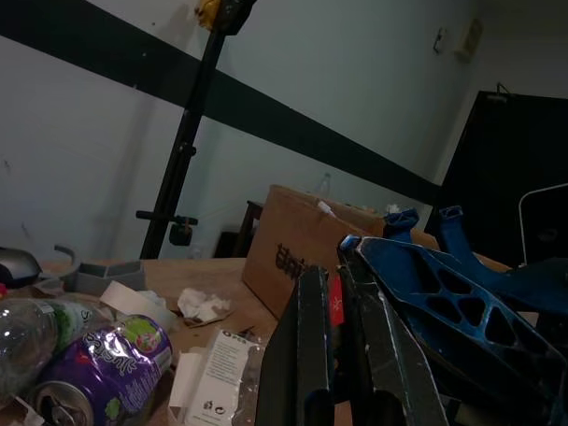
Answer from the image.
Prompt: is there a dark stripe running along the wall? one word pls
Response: Yes

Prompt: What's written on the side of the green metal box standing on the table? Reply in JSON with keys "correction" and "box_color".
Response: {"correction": "The box with writing on its side is brown cardboard, not green metal.", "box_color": "brown"}

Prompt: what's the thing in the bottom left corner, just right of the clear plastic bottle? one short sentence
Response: It's a purple drink can lying on its side.

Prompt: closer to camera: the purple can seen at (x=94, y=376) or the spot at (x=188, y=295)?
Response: the purple can seen at (x=94, y=376)

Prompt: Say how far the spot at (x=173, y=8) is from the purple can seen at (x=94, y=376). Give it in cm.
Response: about 122.7 cm

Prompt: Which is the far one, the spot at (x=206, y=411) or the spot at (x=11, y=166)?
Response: the spot at (x=11, y=166)

